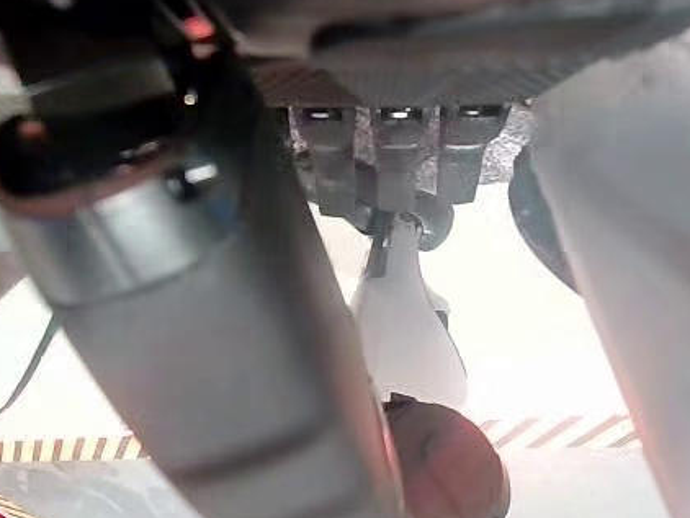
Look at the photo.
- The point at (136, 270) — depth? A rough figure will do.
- 58 mm
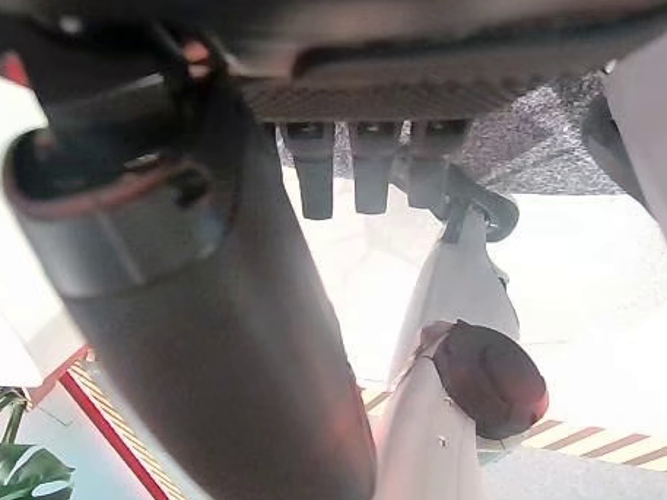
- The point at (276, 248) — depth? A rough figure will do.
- 69 mm
